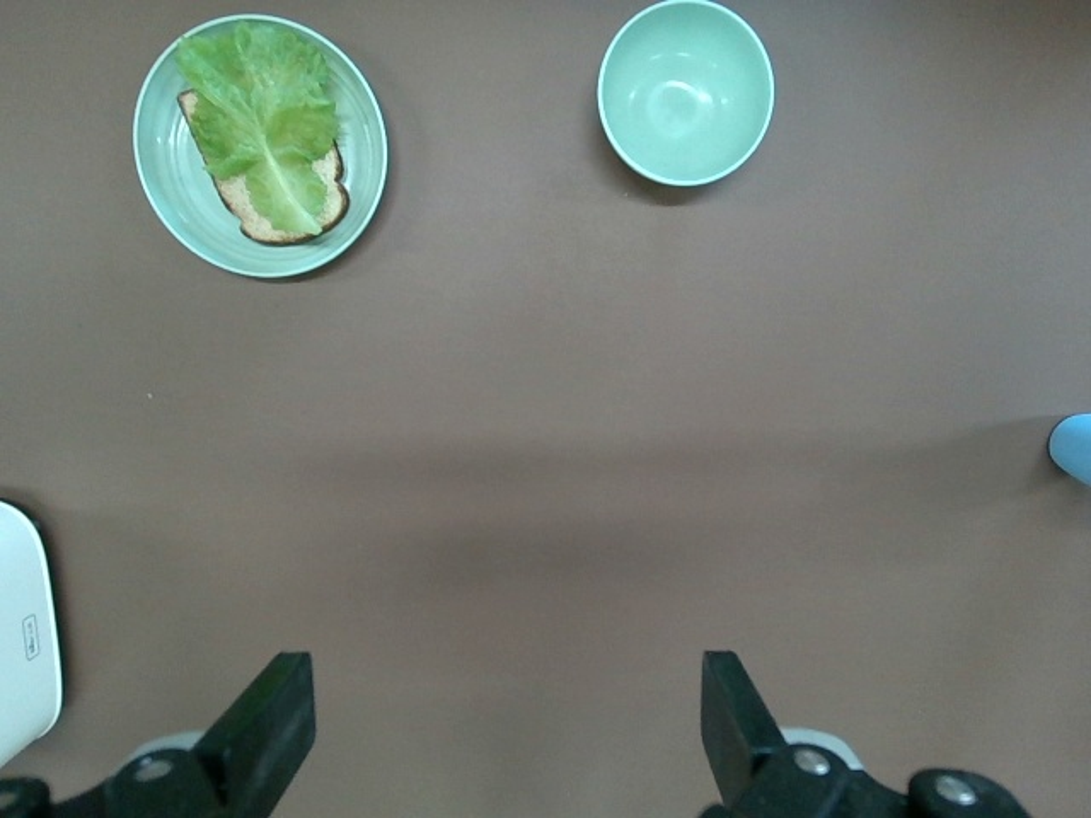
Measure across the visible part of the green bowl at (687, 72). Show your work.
Physical size: about 13.4 cm
Edges: (599, 92), (773, 92)
Size in pixels = 773 - 599 = 174 px
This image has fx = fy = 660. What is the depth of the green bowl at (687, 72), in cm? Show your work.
Depth = focal length * physical size / size in pixels = 660 * 13.4 / 174 = 50.8 cm
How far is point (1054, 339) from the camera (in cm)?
58.8
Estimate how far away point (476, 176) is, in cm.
55.4
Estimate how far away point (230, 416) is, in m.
0.580
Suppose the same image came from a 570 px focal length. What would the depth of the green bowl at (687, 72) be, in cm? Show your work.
Depth = focal length * physical size / size in pixels = 570 * 13.4 / 174 = 43.9 cm
